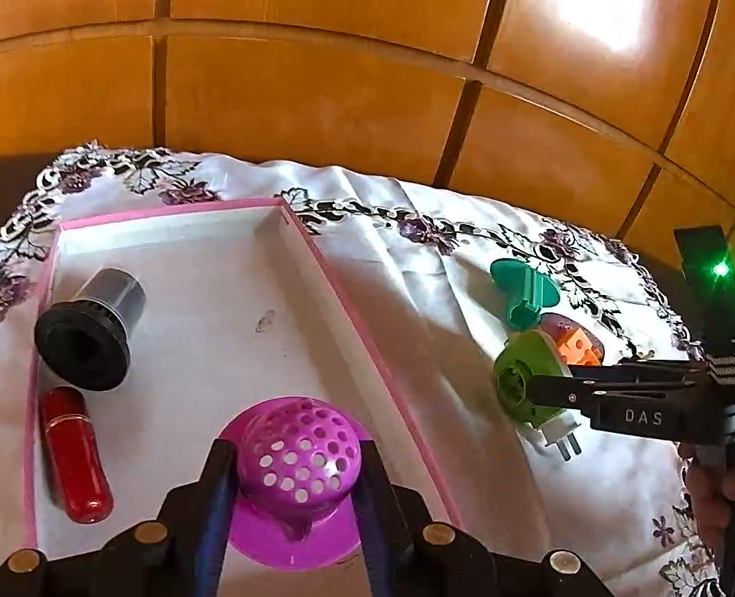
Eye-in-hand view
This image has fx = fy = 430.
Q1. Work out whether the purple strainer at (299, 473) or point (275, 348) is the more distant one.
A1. point (275, 348)

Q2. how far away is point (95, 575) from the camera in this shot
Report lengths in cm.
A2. 4.8 centimetres

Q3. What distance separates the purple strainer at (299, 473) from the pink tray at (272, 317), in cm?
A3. 19.9 centimetres

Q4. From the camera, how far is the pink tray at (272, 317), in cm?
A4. 28.3 centimetres

